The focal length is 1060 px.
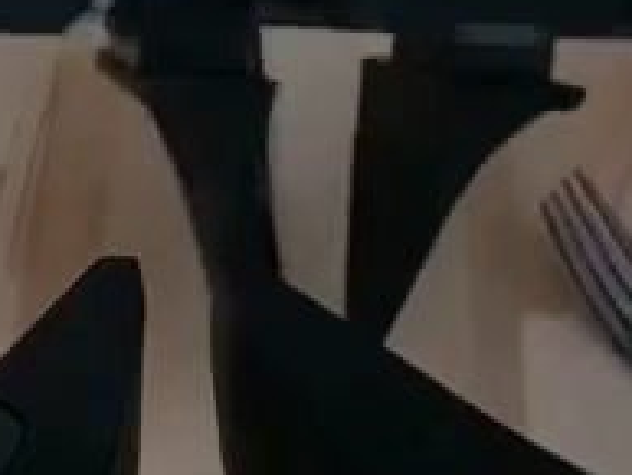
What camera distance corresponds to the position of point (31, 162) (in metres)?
0.290

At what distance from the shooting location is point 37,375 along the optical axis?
0.076m

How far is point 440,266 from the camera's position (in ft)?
1.039

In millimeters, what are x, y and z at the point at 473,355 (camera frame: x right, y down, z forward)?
(41, 31, 309)

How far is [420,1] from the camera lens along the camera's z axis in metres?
0.176

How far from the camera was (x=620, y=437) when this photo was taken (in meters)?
0.313

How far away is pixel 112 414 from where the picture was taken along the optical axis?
0.072m

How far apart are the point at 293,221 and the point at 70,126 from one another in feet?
0.227

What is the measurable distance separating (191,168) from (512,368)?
0.124m

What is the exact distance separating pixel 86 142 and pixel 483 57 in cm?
11.9

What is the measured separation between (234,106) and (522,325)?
129 mm

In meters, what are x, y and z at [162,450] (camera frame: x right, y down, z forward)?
(-0.040, 0.053, 0.271)

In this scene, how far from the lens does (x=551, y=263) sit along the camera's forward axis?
0.328 m

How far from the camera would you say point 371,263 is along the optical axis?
261mm

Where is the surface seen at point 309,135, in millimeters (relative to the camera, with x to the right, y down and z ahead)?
(-3, -30, 320)

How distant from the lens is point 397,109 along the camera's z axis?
25.3 cm

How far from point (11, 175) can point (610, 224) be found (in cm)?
17.2
